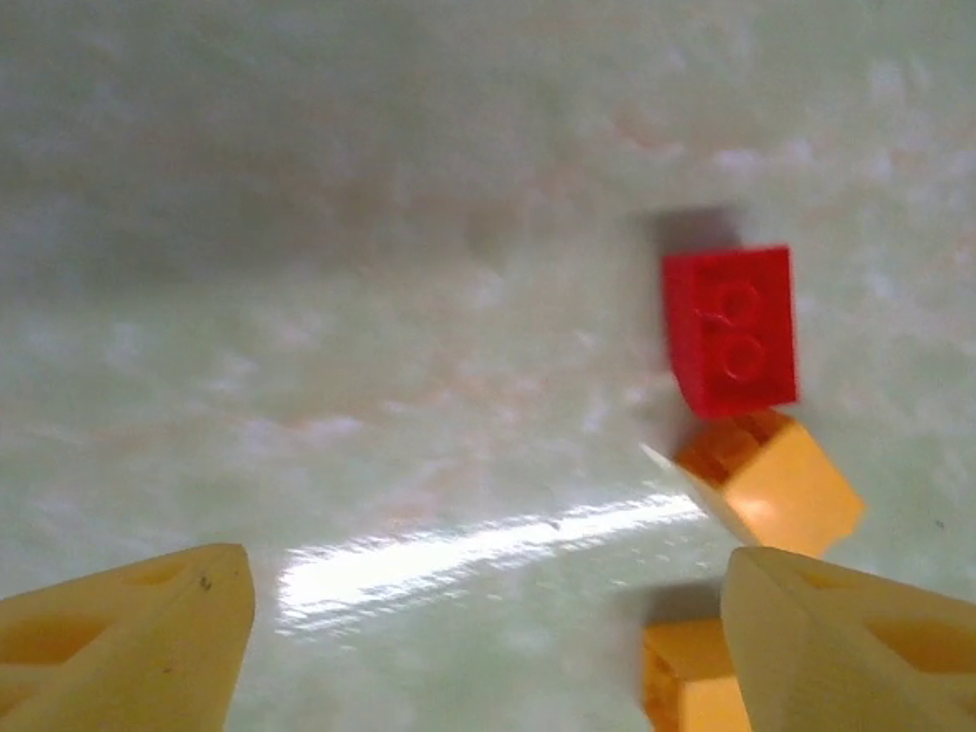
Along the direction of approach, how far does the red brick @ (730, 332) lie ahead of the tips?
A. 16.3 cm B. 6.1 cm C. 9.9 cm
Answer: C
Is the gripper lined up with the orange brick @ (775, 478) to within 5 cm?
A. Yes B. No
Answer: B
How far ahead of your fingertips is the orange brick @ (775, 478), counting only the way the gripper faces?
A. 7.6 cm B. 3.8 cm
Answer: A
Relative to where the hand is now, is the red brick @ (730, 332) left or right?
A. left B. right
Answer: B
